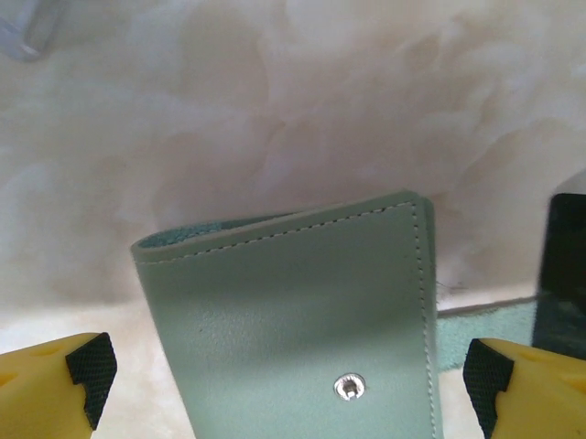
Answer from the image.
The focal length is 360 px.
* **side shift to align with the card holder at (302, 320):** 0.3 centimetres right.
